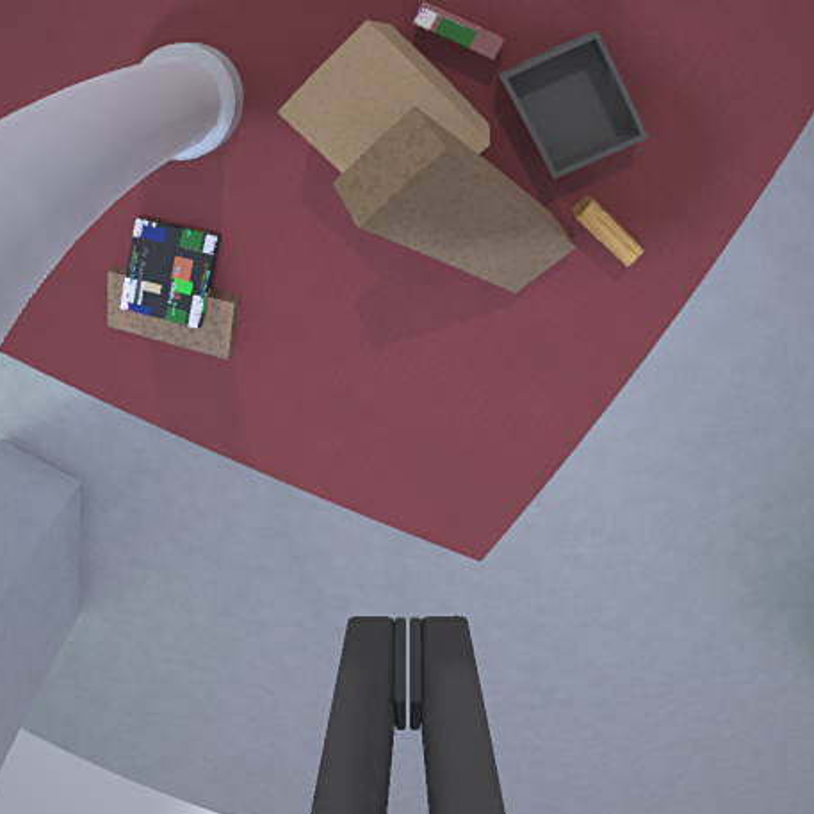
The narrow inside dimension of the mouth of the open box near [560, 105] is 63 millimeters.
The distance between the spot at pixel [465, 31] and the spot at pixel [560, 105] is 84 millimeters.
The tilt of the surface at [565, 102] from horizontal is 0°.
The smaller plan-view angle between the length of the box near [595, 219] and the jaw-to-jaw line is 38°.
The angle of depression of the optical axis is 55°.
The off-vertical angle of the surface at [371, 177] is 48°.
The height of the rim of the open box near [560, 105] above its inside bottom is 26 millimeters.
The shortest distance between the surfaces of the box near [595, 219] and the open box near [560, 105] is 28 millimeters.
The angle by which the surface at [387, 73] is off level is 0°.
